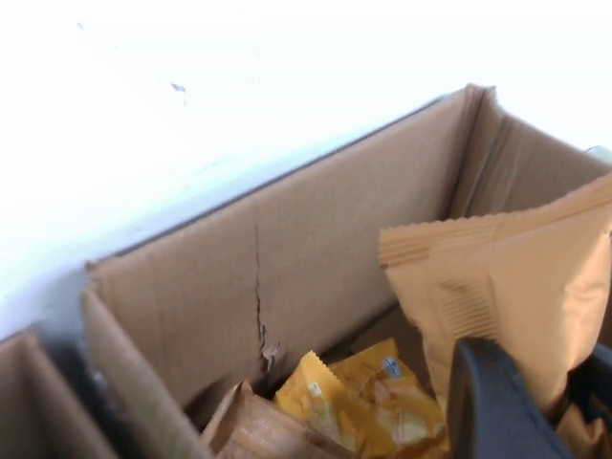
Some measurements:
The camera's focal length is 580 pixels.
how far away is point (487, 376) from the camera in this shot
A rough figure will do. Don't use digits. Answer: nine centimetres
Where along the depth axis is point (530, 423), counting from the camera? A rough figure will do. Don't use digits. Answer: eight centimetres
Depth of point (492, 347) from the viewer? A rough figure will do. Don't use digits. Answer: eleven centimetres
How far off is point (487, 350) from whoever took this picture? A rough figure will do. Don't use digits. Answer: ten centimetres
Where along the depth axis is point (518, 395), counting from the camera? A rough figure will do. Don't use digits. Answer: nine centimetres
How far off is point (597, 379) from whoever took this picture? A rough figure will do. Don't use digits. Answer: ten centimetres
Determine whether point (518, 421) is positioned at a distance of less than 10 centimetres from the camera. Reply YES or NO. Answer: YES
